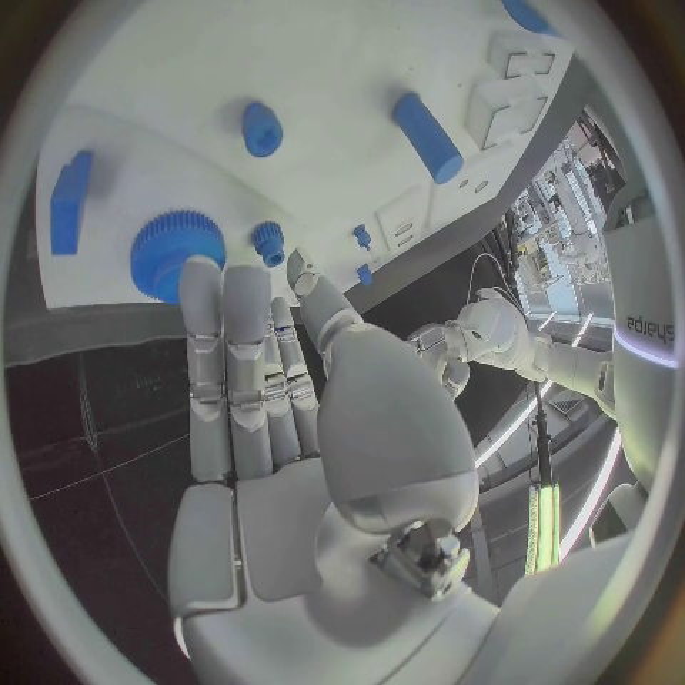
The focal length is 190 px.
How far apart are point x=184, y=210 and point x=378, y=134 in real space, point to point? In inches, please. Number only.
4

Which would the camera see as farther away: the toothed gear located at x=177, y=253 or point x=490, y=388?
point x=490, y=388

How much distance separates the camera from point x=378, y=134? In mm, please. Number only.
79

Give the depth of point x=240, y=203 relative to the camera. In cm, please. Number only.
9

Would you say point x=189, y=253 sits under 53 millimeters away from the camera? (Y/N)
N.

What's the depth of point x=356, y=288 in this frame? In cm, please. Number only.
39

